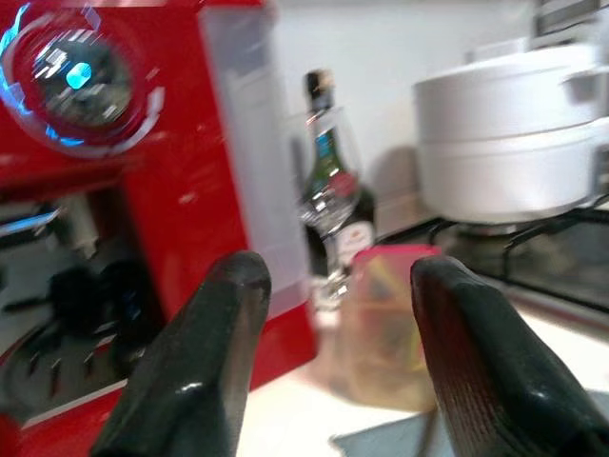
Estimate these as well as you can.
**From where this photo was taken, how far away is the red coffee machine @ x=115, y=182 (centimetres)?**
23.2 cm

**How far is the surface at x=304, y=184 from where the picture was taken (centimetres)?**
47.0 cm

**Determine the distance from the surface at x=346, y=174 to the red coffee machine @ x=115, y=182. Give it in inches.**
10.9 in

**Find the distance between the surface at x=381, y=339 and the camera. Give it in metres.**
0.245 m

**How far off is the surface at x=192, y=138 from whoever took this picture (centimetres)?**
24.3 cm

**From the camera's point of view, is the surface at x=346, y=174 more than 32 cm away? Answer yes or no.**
yes

